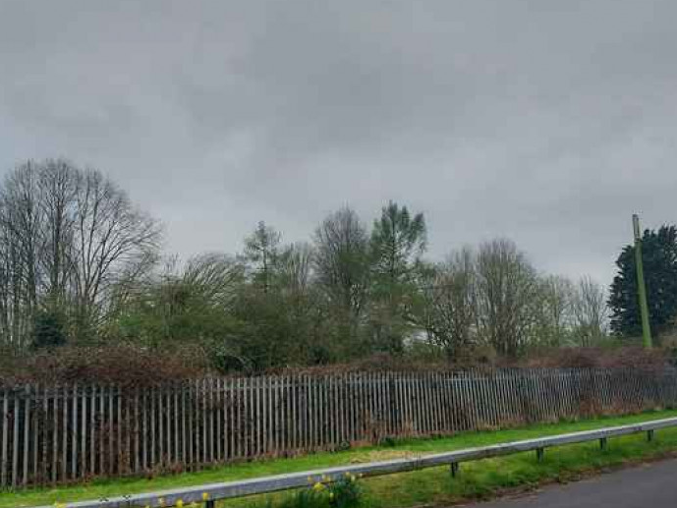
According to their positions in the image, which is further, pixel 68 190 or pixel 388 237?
pixel 388 237

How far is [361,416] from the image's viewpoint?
53.2 feet

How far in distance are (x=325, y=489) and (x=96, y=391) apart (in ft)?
18.0

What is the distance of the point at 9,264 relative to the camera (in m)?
30.2

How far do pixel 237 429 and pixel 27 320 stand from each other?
58.3 feet

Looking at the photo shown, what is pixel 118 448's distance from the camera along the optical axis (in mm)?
12327

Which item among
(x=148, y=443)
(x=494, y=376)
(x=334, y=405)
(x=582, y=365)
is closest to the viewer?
(x=148, y=443)

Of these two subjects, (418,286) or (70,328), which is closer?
(70,328)

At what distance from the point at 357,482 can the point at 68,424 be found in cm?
570

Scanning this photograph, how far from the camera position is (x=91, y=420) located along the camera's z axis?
1228 cm

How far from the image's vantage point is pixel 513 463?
11.9m

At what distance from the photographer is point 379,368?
17379 millimetres

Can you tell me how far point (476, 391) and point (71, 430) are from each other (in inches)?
440

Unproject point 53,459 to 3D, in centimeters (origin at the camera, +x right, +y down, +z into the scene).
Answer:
(-485, 352, 1173)

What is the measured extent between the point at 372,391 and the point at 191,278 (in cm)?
981

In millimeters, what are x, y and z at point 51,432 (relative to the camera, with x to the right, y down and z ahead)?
(-4941, 3102, 11885)

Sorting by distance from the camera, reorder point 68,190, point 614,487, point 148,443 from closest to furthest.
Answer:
point 614,487
point 148,443
point 68,190

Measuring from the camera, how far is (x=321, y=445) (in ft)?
50.0

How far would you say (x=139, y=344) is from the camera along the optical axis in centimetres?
1799

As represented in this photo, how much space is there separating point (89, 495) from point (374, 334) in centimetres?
1863

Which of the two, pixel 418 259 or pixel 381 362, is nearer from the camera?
pixel 381 362

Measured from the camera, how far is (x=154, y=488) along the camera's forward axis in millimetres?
10688

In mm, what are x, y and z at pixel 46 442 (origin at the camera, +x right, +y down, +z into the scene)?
(-4978, 3241, 11773)
